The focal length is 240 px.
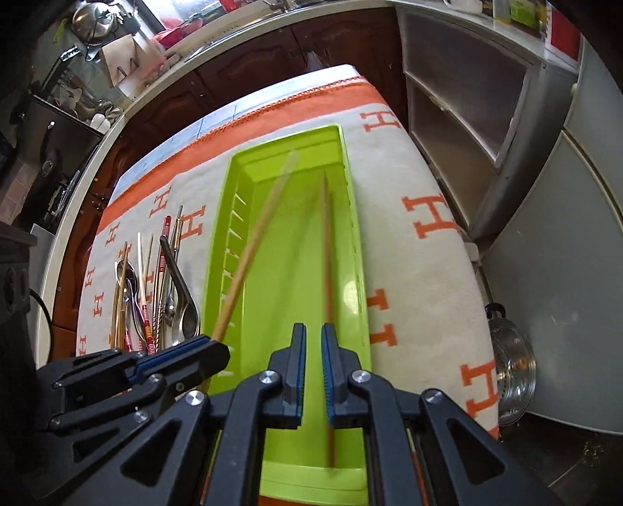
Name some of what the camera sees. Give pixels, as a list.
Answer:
- steel pot (510, 362)

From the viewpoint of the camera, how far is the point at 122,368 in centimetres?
9.5

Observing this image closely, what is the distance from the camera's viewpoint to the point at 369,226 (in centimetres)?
19.8

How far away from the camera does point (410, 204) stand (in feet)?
0.636

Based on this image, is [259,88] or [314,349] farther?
[259,88]

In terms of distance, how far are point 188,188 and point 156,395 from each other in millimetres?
307

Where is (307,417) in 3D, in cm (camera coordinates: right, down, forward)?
(-0.4, 11.3, 15.6)

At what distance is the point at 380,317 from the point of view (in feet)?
0.555

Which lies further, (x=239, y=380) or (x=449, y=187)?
(x=449, y=187)

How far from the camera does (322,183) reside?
225 mm

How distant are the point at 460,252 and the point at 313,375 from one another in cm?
15.2

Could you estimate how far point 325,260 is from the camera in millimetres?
193

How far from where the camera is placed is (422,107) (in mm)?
680

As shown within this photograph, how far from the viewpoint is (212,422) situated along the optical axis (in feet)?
0.207

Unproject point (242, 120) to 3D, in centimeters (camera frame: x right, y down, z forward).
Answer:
(-11.8, -25.0, 33.5)

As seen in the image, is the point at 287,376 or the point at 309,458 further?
the point at 309,458

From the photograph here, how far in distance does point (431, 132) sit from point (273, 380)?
958 millimetres

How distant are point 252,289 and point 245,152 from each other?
14.0cm
